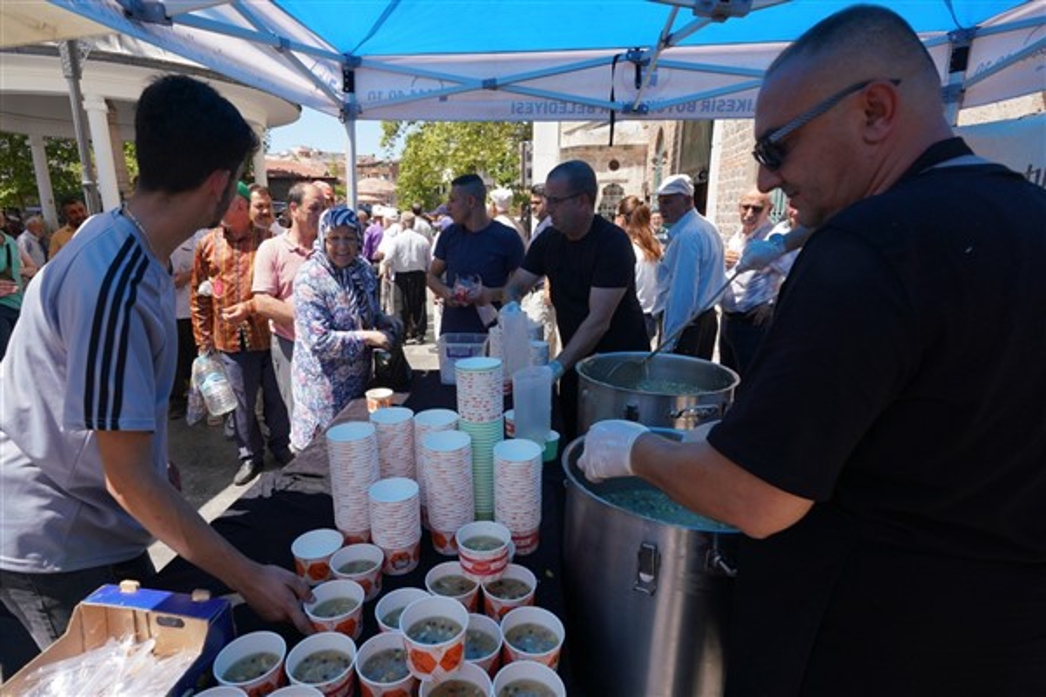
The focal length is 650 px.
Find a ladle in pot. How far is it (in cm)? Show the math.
Position in the image: (666, 338)
Edge pixels: (605, 380), (736, 276)
Span in the image = sqrt((736 - 605)^2 + (380 - 276)^2) = 167 px
Real span: about 44.4 cm
Distance from the camera = focal length * real span / span in the image = 650 * 44.4 / 167 = 172.8 cm
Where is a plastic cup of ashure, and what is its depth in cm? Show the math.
Position in the image: (434, 636)
Edge pixels: (433, 680), (436, 596)
Span in the image = sqrt((436 - 433)^2 + (680 - 596)^2) = 84 px
Real span: about 10.5 cm
Distance from the camera = focal length * real span / span in the image = 650 * 10.5 / 84 = 81.2 cm
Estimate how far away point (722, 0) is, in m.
1.385
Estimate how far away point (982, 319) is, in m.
0.705
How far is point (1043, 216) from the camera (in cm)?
74.5
